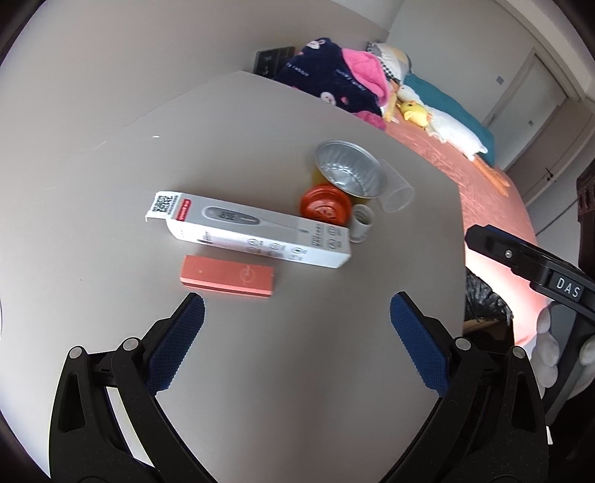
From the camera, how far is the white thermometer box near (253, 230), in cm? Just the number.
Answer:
16.4
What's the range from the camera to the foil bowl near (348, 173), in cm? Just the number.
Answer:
26.5
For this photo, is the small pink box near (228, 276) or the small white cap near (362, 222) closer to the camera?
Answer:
small pink box
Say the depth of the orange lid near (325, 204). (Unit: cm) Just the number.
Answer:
18.3
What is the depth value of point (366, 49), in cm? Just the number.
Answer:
119.9
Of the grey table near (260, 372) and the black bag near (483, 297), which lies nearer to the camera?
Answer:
grey table
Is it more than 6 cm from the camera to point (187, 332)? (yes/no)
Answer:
Yes.
